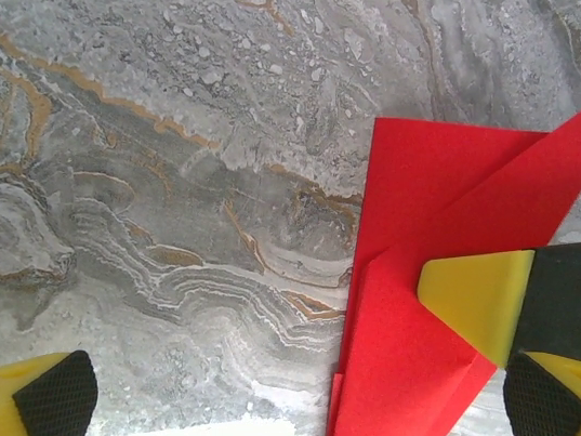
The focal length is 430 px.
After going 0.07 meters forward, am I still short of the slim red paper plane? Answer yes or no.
yes
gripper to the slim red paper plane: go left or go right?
right
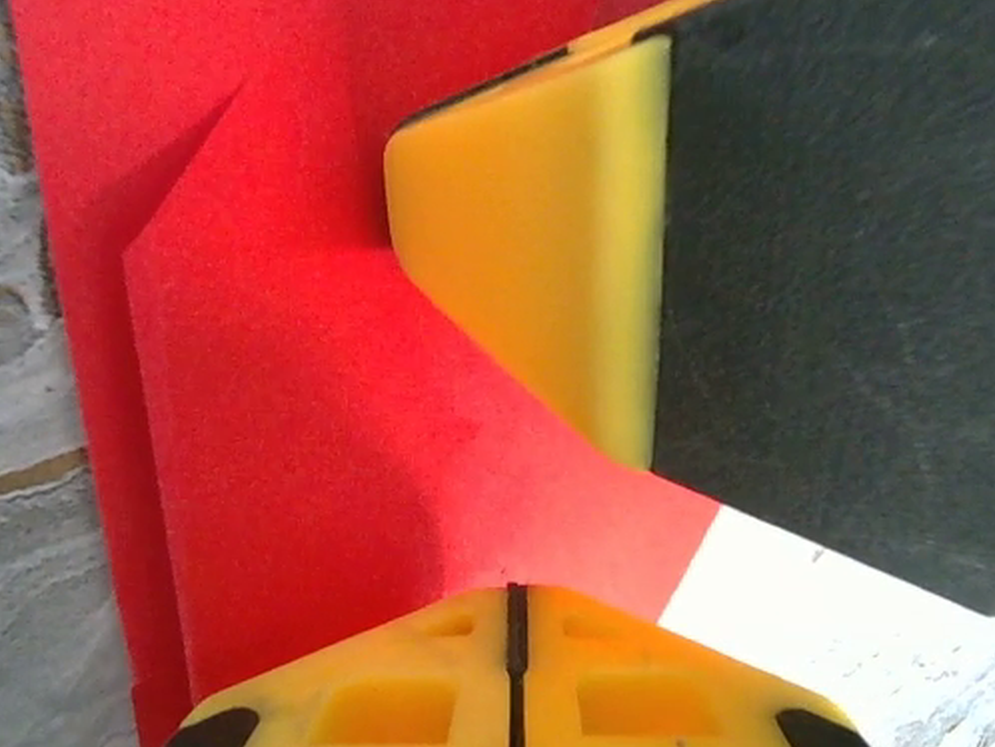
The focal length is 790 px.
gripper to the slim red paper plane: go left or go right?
left
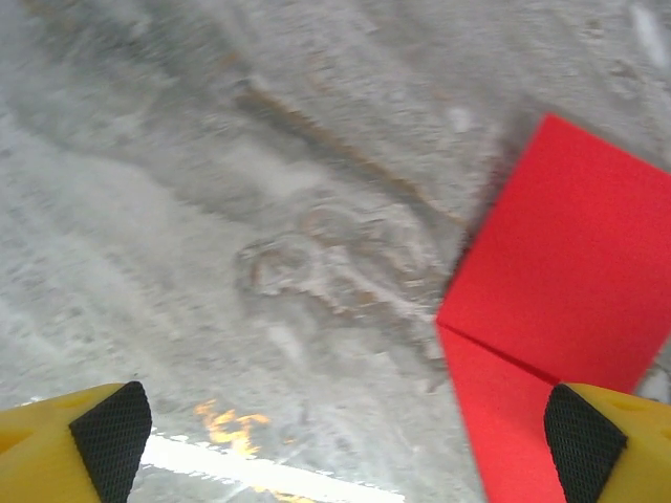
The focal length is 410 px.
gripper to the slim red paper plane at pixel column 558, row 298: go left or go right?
right
